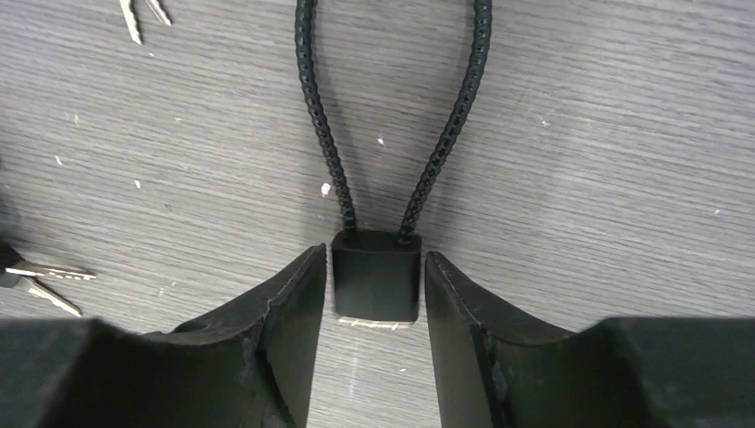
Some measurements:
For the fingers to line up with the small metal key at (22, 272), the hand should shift 0.171m left.
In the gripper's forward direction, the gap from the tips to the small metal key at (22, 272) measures 0.014m.
